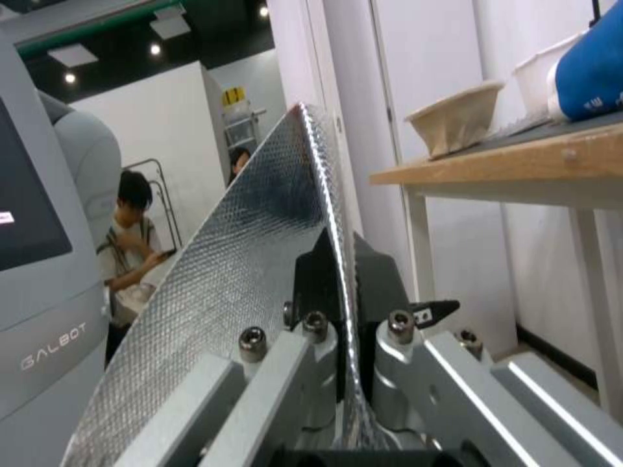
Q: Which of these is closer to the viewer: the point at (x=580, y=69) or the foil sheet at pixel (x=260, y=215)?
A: From the camera's viewpoint, the closer of the point at (x=580, y=69) and the foil sheet at pixel (x=260, y=215) is the foil sheet at pixel (x=260, y=215).
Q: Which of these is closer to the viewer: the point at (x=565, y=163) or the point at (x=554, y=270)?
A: From the camera's viewpoint, the closer of the point at (x=565, y=163) and the point at (x=554, y=270) is the point at (x=565, y=163).
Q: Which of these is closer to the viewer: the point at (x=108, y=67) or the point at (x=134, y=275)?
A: From the camera's viewpoint, the closer of the point at (x=108, y=67) and the point at (x=134, y=275) is the point at (x=134, y=275).
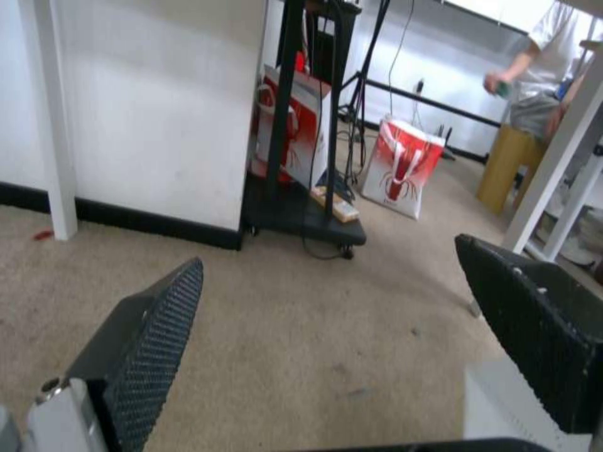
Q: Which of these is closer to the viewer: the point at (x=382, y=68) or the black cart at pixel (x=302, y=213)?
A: From the camera's viewpoint, the closer of the point at (x=382, y=68) and the black cart at pixel (x=302, y=213) is the black cart at pixel (x=302, y=213).
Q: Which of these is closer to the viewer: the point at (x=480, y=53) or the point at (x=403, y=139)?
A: From the camera's viewpoint, the closer of the point at (x=480, y=53) and the point at (x=403, y=139) is the point at (x=403, y=139).
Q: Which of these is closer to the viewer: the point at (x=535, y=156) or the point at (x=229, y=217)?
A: From the camera's viewpoint, the closer of the point at (x=535, y=156) and the point at (x=229, y=217) is the point at (x=229, y=217).
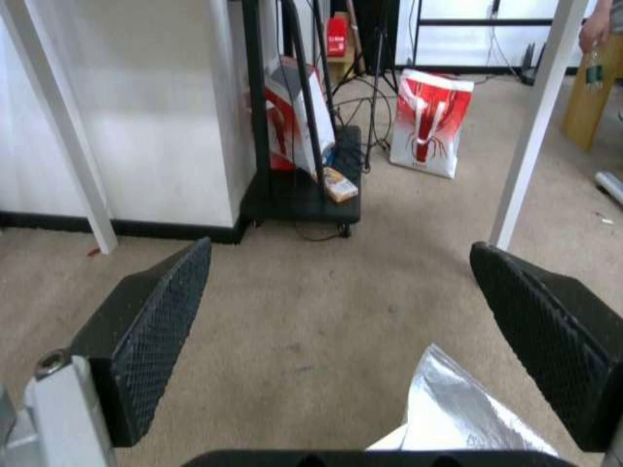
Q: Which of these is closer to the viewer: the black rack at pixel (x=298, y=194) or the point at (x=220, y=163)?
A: From the camera's viewpoint, the closer of the black rack at pixel (x=298, y=194) and the point at (x=220, y=163) is the point at (x=220, y=163).
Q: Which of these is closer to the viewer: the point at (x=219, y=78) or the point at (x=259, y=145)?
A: From the camera's viewpoint, the closer of the point at (x=219, y=78) and the point at (x=259, y=145) is the point at (x=219, y=78).
